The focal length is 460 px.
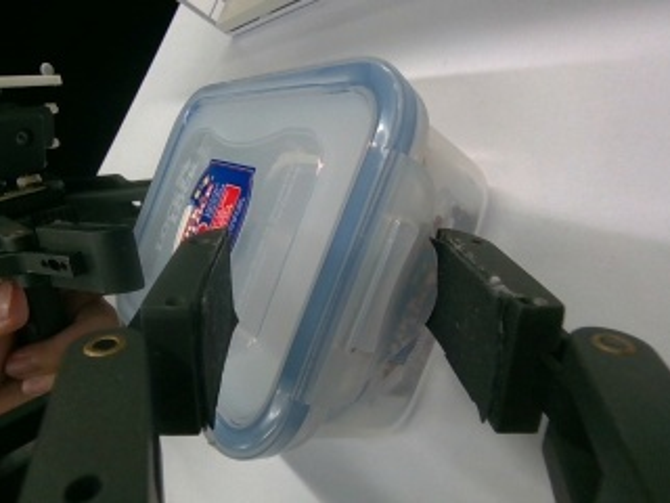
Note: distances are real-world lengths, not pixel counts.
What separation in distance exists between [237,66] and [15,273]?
206 mm

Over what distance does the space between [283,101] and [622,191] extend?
82 millimetres

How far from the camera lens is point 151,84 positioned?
469 mm

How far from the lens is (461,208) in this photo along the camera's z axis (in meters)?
0.120

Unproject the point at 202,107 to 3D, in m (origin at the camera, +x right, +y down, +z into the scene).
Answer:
(-0.047, -0.051, 0.158)

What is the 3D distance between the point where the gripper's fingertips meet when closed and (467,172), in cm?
4.9

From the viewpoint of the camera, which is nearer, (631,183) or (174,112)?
(631,183)

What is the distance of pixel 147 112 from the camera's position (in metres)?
0.447

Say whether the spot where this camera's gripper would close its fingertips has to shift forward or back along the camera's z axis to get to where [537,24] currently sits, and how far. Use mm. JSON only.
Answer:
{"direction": "forward", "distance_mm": 29}

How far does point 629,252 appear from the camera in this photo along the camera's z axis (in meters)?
0.103

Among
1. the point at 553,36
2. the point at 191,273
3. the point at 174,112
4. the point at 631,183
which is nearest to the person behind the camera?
the point at 191,273

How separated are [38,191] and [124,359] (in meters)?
0.195

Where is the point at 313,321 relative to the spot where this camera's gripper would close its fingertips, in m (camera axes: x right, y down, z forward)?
(-0.006, 0.006, -0.030)

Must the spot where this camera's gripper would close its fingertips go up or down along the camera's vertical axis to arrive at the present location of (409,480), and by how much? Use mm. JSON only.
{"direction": "down", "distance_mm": 54}

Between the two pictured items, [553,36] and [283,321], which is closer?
[283,321]

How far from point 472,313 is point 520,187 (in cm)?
6.0

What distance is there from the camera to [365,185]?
0.263ft

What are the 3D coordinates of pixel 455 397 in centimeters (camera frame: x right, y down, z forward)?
(3.1, 3.8, 11.9)

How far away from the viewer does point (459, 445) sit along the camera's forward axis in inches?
4.49

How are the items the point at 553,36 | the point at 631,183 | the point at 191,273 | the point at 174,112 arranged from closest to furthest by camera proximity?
the point at 191,273
the point at 631,183
the point at 553,36
the point at 174,112

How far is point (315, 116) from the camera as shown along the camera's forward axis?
0.096 metres

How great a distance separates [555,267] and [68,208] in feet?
0.694

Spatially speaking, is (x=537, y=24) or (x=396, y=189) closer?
(x=396, y=189)

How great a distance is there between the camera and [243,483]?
167mm

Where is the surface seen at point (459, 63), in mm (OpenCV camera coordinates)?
(43, -65, 160)

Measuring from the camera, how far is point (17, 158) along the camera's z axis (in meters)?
0.211

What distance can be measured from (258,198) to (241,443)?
5.3 cm
